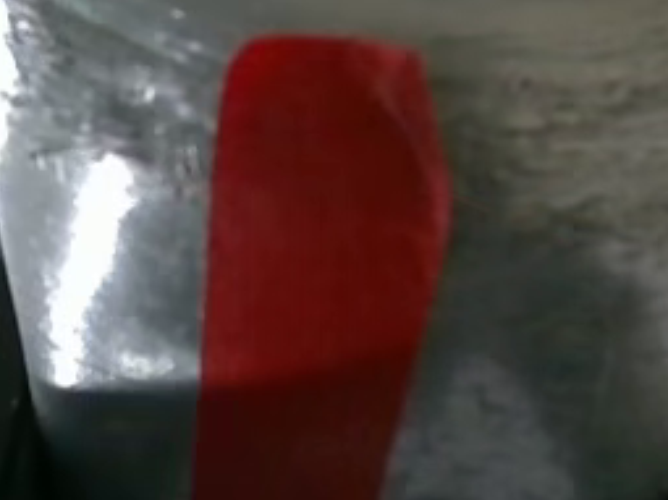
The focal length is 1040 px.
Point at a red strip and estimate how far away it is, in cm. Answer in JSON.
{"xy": [305, 456], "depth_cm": 5.7}
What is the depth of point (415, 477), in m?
0.058
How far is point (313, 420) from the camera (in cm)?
5.6
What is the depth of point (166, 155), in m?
0.056
